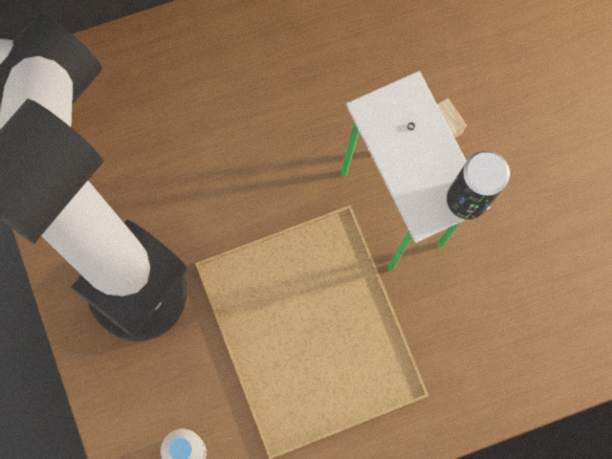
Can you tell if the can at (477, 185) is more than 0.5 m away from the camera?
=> Yes
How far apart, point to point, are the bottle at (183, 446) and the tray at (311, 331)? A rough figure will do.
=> Somewhere around 0.3 m.
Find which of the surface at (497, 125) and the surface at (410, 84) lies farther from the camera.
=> I think the surface at (497, 125).
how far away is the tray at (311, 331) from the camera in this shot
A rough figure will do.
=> The camera is 1.7 m from the tray at (311, 331).
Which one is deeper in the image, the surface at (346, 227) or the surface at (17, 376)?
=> The more distant is the surface at (17, 376).
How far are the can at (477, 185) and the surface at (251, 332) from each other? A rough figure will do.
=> My estimate is 0.5 m.
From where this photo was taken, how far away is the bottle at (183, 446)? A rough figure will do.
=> Roughly 1.6 m from the viewpoint.
